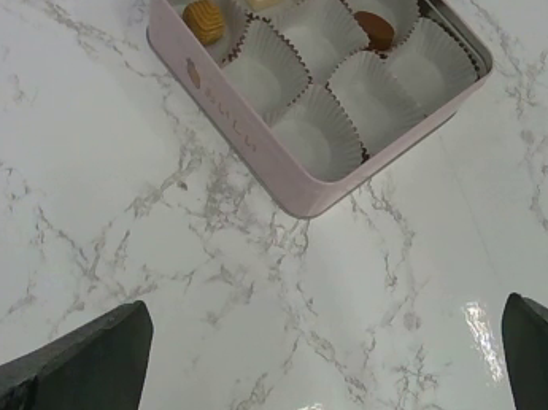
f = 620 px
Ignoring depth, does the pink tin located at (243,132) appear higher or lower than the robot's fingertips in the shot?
higher
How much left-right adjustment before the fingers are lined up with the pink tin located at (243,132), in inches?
left 2.1 in
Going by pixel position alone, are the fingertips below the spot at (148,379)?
no
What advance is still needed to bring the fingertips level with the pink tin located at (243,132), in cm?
22.3 cm
